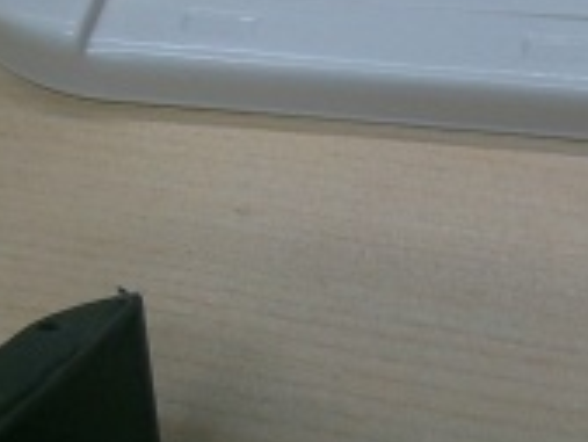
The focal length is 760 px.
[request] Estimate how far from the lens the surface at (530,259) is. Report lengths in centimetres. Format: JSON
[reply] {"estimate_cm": 10.7}
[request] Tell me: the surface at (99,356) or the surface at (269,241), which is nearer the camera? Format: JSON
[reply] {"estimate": "surface at (99,356)"}
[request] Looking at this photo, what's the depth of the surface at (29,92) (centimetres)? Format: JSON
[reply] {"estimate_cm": 13.9}
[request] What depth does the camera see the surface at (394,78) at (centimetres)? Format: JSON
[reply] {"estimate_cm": 11.5}
